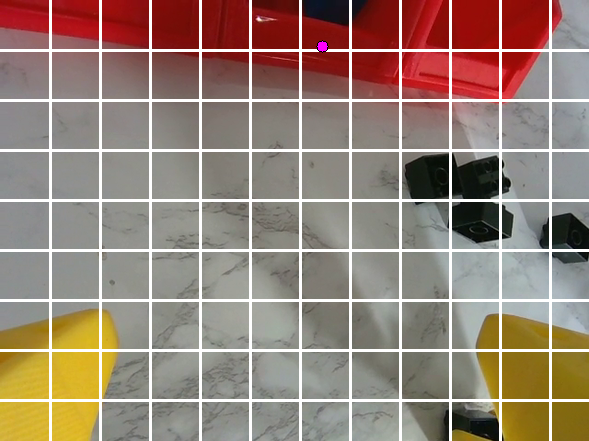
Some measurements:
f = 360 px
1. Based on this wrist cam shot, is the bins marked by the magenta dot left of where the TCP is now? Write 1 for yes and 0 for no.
0
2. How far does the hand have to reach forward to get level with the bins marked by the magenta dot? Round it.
around 17 centimeters
